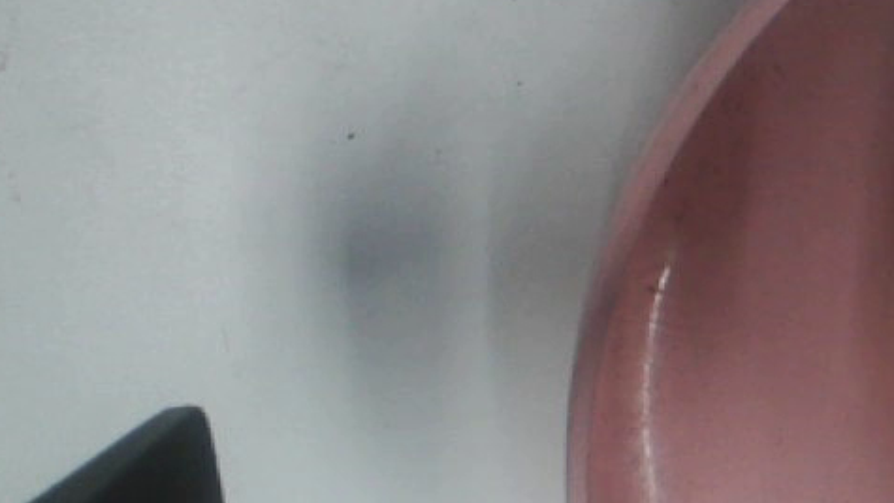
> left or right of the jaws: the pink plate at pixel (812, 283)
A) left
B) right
B)
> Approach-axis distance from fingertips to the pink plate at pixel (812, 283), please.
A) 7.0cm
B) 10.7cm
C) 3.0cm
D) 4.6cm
D)
